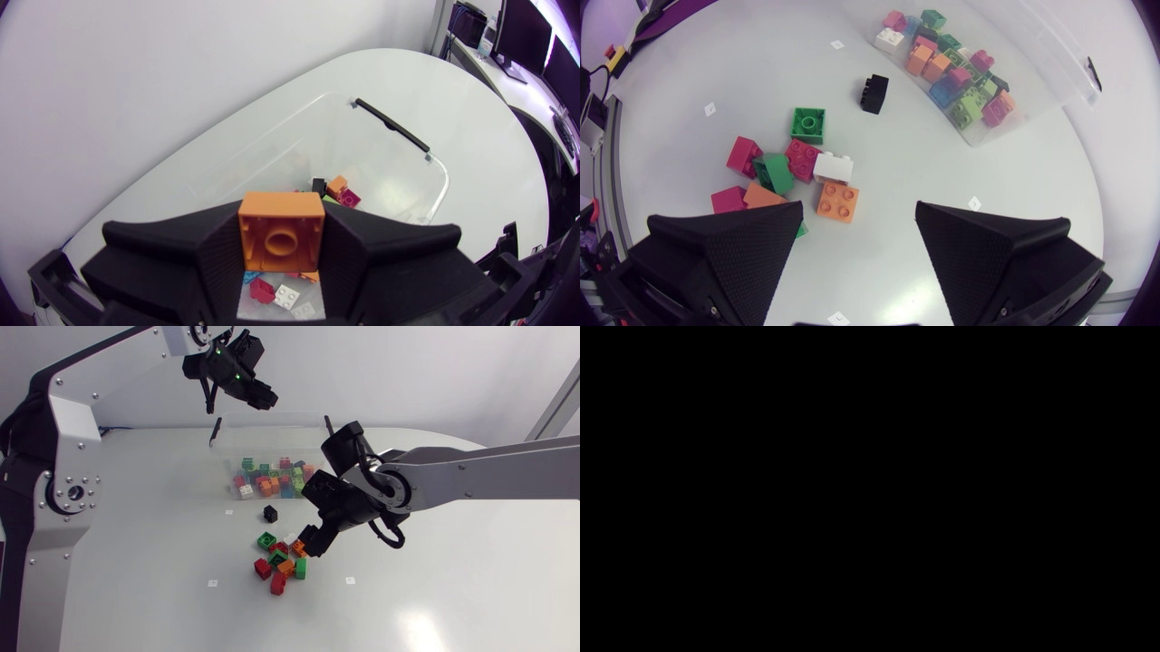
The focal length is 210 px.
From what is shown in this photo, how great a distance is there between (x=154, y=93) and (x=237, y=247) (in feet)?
1.301

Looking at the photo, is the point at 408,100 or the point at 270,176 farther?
the point at 408,100

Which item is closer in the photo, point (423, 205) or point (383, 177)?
point (423, 205)

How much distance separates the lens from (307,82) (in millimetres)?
548

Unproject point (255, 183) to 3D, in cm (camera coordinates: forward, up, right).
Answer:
(24.9, -4.4, -3.2)

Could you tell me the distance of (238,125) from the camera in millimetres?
481

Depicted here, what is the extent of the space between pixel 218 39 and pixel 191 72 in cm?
8.8

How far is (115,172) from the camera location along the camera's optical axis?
0.373m

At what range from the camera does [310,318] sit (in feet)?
0.760

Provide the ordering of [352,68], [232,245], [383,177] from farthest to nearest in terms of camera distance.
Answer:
[352,68], [383,177], [232,245]

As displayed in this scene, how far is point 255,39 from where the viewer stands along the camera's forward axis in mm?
427

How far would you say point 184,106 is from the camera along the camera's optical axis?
419 mm

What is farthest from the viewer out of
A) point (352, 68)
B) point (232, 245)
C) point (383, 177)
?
point (352, 68)

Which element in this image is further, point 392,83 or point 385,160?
point 392,83

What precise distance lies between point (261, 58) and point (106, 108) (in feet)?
1.228

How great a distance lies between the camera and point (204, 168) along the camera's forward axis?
1.370 feet

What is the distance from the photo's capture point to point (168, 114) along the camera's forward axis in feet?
1.319

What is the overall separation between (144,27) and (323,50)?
0.506m

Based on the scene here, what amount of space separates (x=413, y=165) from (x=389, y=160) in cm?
3.5

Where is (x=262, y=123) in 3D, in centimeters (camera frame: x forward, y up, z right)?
(47.5, 5.8, -4.2)

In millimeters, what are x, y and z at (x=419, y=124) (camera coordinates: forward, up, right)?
(423, 60, 340)

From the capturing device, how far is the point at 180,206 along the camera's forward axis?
37.0 cm

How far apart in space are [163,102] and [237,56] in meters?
0.192
